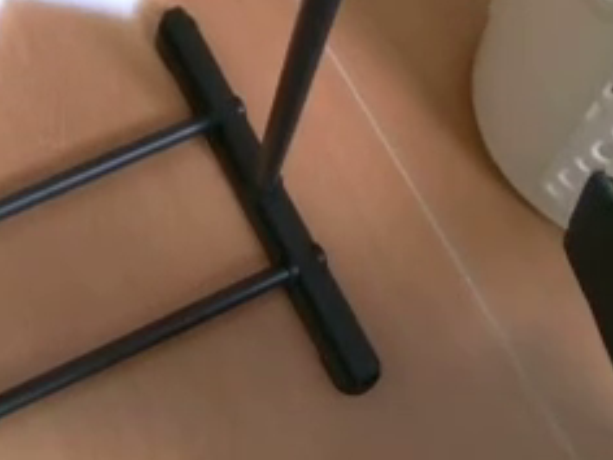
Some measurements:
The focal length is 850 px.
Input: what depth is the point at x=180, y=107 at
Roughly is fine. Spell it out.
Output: Eighty-five centimetres
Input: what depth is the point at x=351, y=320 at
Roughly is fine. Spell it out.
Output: Seventy-seven centimetres
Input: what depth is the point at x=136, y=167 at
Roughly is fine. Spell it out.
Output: Eighty-two centimetres
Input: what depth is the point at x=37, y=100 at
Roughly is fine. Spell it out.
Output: Eighty-three centimetres
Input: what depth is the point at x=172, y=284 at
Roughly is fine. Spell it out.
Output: Seventy-eight centimetres
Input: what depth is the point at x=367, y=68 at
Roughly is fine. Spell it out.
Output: Eighty-nine centimetres
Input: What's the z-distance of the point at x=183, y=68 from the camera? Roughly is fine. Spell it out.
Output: Eighty-four centimetres
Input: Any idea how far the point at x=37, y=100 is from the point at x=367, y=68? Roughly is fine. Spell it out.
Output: Thirty-four centimetres
